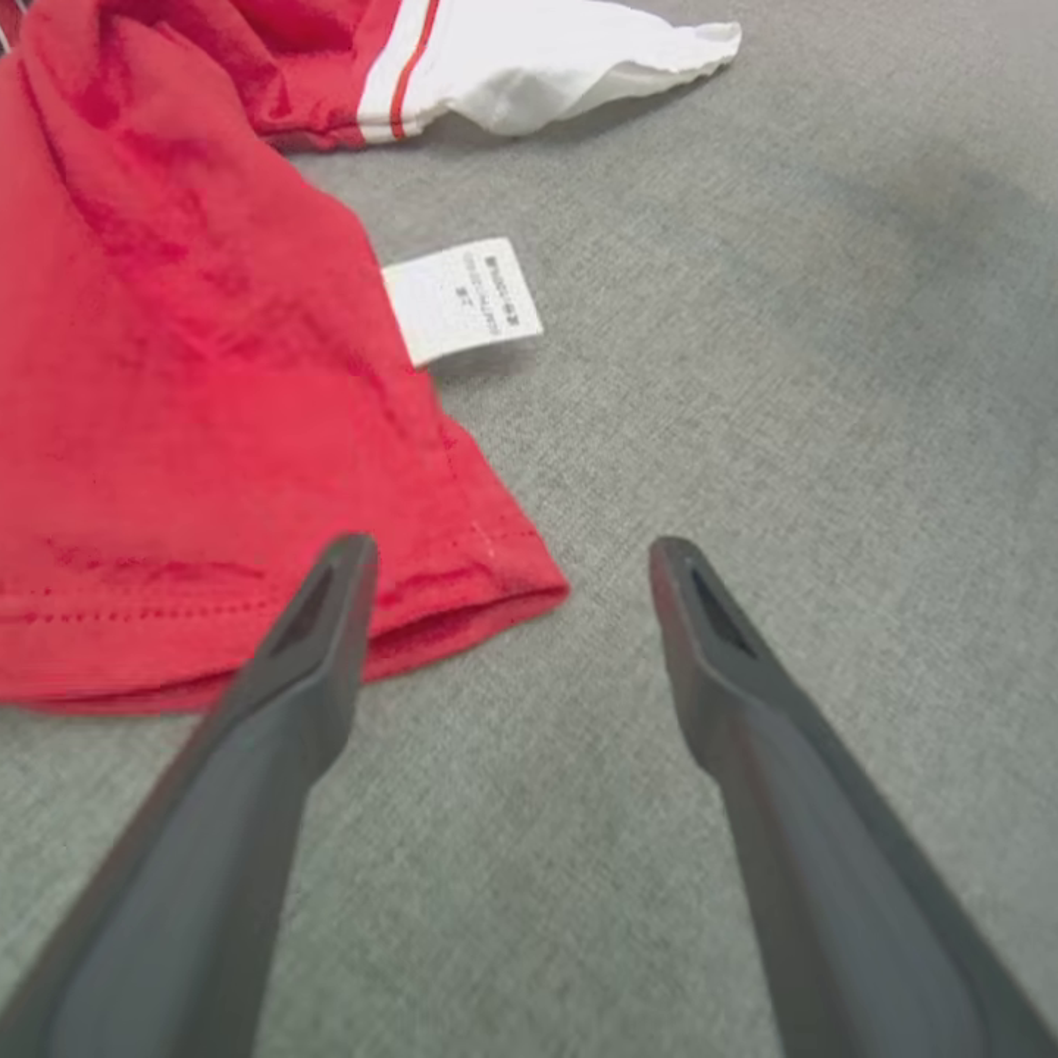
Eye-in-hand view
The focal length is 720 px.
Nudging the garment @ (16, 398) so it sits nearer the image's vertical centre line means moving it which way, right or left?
Right

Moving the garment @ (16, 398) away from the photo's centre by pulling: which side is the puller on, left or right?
Left

